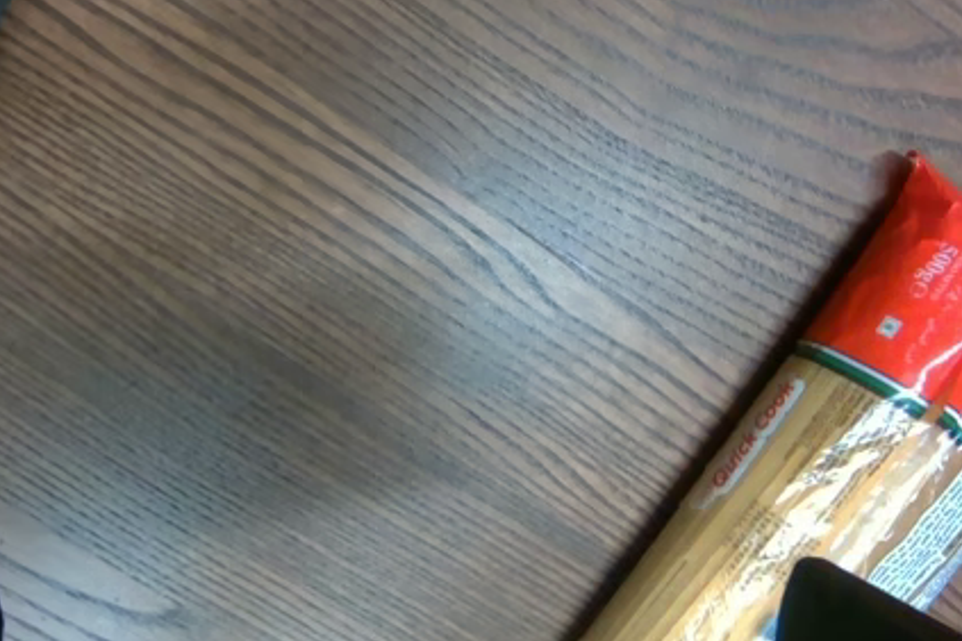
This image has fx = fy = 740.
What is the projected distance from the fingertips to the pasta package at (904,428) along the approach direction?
Around 11.4 cm forward.
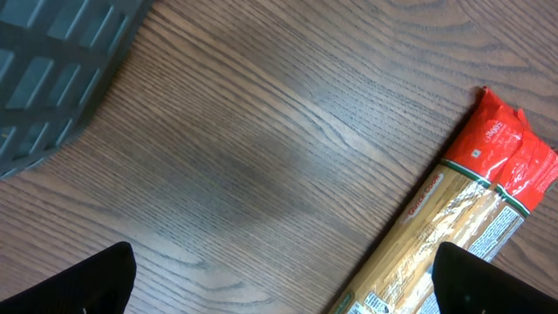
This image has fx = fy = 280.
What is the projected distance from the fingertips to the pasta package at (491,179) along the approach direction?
Around 11.8 cm forward.
